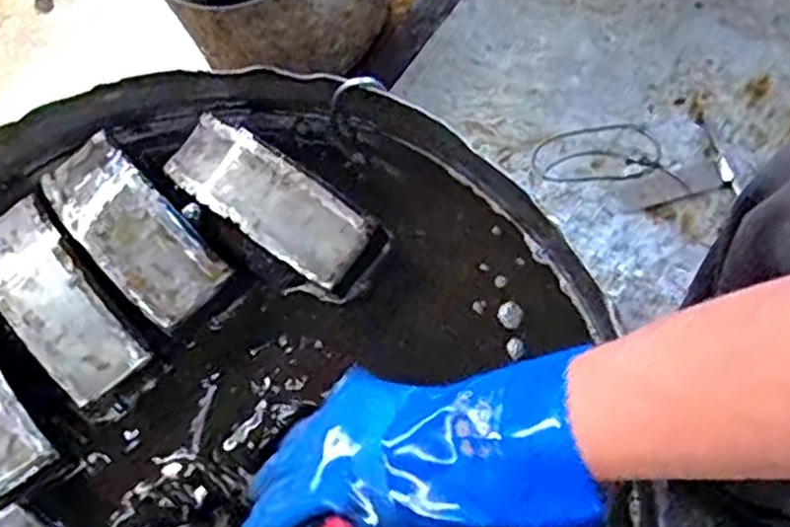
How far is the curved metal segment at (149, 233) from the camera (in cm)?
52.1
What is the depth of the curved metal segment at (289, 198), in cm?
53.1
